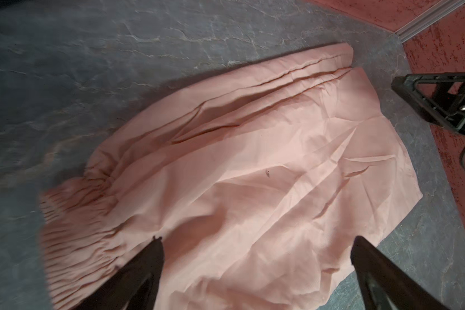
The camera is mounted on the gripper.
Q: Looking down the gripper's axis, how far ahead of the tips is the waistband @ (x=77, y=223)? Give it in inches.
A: Something like 1.3 inches.
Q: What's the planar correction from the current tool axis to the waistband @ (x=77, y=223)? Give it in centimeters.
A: Move the gripper 12.5 centimeters left and 2.0 centimeters down.
